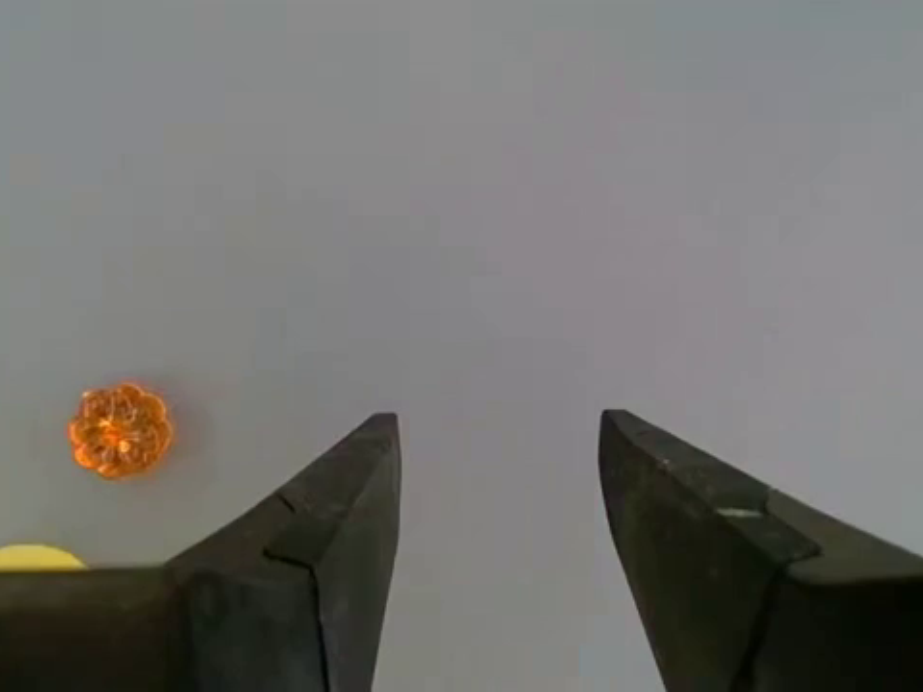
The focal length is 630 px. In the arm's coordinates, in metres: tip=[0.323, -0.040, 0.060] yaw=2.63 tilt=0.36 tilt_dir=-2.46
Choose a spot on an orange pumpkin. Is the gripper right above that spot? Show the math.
Orange pumpkin: at (120, 431)
Where the gripper would land: (445, 405)
Offset right in the picture ≈ -0.083 m
Offset up in the picture ≈ -0.004 m
Picture right, in the arm's axes = (cos(yaw), sin(yaw)) = (cos(2.63), sin(2.63)) = (-0.872, 0.490)
Picture up, in the arm's axes = (-sin(yaw), cos(yaw)) = (-0.490, -0.872)
Move = offset right * picture right + offset up * picture up = -0.083 * (-0.872, 0.490) + (-0.004) * (-0.490, -0.872) = (0.074, -0.037) m
New position = tip + move = (0.323, -0.040) + (0.074, -0.037) = (0.397, -0.077) m
Distance to move = sqrt(0.074^2 + (-0.037)^2) = 0.083 m
Lined up (within 0.02 m)? 0.083 >= 0.02, so no
